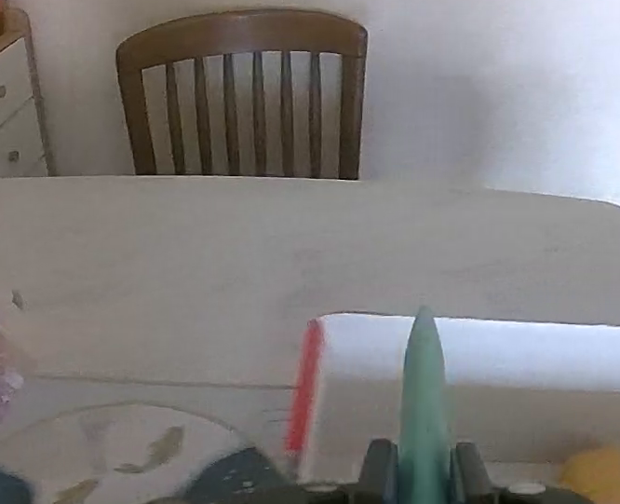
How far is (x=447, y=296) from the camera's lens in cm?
55.6

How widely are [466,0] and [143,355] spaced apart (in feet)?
3.208

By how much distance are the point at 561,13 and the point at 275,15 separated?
53.5 cm

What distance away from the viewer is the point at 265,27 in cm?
121.5

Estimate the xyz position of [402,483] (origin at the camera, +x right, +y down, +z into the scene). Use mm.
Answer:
(16, 41, 118)

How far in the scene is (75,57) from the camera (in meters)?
1.346

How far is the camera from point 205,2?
49.86 inches

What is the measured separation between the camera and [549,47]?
48.90 inches

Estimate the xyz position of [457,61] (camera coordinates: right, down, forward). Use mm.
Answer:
(275, -368, 1281)

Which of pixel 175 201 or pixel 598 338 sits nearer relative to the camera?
pixel 598 338

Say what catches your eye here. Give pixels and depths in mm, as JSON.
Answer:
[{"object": "pale bench", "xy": [162, 254], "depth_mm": 623}, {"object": "box", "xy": [562, 343], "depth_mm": 354}, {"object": "slim teal stick", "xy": [426, 450], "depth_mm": 124}]

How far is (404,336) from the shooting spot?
0.365 m

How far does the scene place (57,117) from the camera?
4.668ft

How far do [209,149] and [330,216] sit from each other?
73.5 centimetres

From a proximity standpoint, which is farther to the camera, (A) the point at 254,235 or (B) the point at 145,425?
(A) the point at 254,235

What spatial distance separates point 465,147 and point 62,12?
0.872 meters

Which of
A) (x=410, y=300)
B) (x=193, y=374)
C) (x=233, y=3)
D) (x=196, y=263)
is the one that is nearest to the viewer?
(x=193, y=374)

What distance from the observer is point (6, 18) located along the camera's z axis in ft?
4.235
